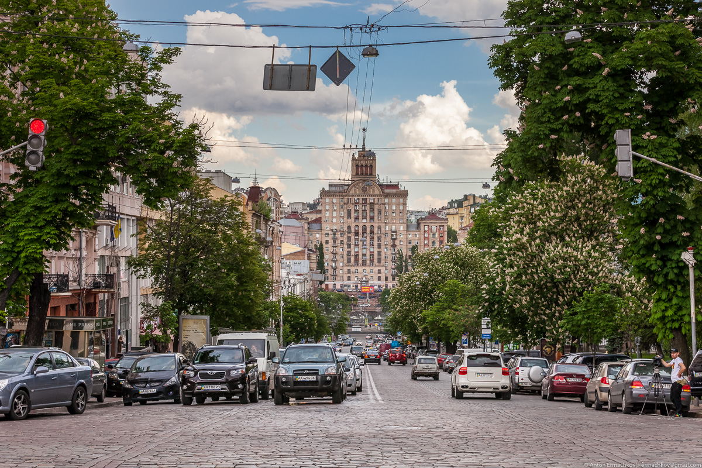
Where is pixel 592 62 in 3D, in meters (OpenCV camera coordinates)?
(7.33, -5.20, 26.69)

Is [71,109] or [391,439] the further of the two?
[71,109]

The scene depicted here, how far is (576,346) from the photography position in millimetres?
48562

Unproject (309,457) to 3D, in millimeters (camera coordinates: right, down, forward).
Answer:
(-557, 2979, 11695)

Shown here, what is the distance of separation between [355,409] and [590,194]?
24897 mm

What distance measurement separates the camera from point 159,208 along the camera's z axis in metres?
30.4

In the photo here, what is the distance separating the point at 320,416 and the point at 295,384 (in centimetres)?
536

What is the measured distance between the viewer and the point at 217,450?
1257 cm

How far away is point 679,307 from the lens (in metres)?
26.7

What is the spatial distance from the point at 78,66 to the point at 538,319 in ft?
83.1

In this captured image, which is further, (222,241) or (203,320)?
(222,241)

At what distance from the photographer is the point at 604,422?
19.7m

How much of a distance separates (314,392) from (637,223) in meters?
11.2

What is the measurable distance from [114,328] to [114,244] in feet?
19.0

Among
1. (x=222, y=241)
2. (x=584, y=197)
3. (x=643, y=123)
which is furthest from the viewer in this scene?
(x=222, y=241)

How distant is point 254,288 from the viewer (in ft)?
189

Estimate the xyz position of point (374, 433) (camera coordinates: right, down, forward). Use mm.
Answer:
(411, 3467, 15242)

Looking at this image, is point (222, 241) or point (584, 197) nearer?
point (584, 197)

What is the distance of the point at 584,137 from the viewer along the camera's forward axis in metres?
29.1

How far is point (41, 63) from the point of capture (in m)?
29.2

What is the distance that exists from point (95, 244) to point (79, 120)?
29.3m

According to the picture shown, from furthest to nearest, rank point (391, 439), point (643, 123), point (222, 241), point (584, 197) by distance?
1. point (222, 241)
2. point (584, 197)
3. point (643, 123)
4. point (391, 439)

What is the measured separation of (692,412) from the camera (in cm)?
2270
